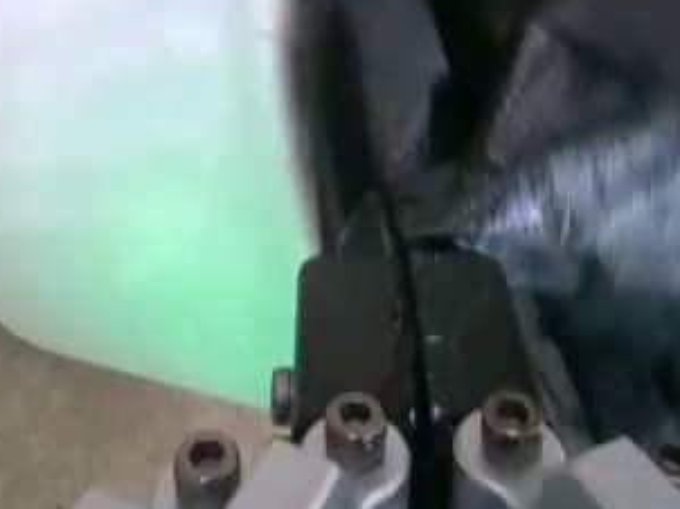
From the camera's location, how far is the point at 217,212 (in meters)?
0.231

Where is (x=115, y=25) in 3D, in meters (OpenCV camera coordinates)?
(-0.075, -0.057, 0.239)

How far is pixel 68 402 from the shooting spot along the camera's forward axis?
0.421 metres

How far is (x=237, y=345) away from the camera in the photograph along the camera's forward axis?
25.9 centimetres

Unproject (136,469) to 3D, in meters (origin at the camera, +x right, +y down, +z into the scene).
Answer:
(-0.129, 0.102, 0.459)

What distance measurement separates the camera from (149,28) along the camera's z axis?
0.228 meters

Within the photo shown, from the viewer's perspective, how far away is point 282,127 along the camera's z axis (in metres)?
0.199

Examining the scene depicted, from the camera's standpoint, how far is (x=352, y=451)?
9.2 centimetres

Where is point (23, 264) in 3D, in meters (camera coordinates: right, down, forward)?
(-0.145, 0.004, 0.330)

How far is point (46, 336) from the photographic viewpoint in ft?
1.219

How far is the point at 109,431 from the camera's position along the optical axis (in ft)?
1.458

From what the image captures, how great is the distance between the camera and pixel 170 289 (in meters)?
0.268

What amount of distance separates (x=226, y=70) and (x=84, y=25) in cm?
7.4

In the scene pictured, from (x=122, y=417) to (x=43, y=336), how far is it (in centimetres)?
9.2
